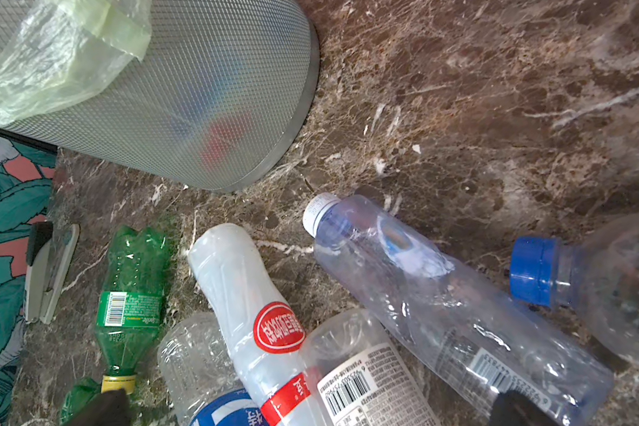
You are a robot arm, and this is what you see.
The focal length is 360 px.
Q1. which object is closer to the fingertips, the labelled bottle near (x=376, y=418) or the white bottle near (x=253, y=317)? just the name please.
A1. labelled bottle

Q2. As the frame is displayed, does the bluish bottle near (x=438, y=310) sit down or up from the labelled bottle near (x=376, y=418)?
A2. up

Q3. right or left: where does the white bottle near (x=253, y=317) have to go to get to the bluish bottle near (x=438, y=310)?
A3. right

Q4. With a forward move of 4.6 centimetres, do the fingertips end up beyond where they'd be level with the bluish bottle near (x=438, y=310)? Yes or no?
A4. No.

